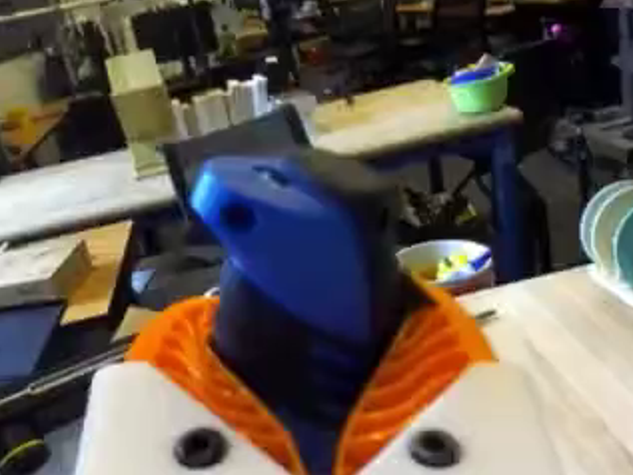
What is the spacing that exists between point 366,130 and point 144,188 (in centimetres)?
73.8

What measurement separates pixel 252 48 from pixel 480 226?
8.948 feet

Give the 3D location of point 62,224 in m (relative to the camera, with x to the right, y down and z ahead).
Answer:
(-0.750, -0.039, 2.154)

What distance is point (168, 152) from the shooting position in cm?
200.2

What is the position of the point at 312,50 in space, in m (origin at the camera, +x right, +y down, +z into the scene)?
(-0.029, -1.269, 4.959)

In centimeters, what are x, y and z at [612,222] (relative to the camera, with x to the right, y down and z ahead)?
(34.9, -1.8, 86.8)

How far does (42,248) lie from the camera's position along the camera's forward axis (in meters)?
1.666

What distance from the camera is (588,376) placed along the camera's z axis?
2.483 ft

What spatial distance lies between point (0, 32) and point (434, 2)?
108.94 inches

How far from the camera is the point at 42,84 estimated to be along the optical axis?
4.759 metres

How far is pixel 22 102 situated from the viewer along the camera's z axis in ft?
14.975

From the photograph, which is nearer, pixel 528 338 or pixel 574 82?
pixel 528 338

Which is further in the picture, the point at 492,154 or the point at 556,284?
the point at 492,154

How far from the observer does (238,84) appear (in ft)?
8.023

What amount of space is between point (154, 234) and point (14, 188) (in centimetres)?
77.8

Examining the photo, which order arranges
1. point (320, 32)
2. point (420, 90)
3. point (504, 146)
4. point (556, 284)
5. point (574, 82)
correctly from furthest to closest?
point (320, 32)
point (574, 82)
point (420, 90)
point (504, 146)
point (556, 284)

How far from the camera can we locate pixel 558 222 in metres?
3.258

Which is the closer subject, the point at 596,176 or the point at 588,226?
the point at 588,226

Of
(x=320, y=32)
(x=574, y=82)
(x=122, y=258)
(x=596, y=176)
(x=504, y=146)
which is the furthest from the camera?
(x=320, y=32)

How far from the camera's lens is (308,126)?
2577 mm

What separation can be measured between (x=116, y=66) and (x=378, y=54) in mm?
2567

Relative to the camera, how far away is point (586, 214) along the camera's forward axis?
92.4 centimetres

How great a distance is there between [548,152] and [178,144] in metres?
2.675
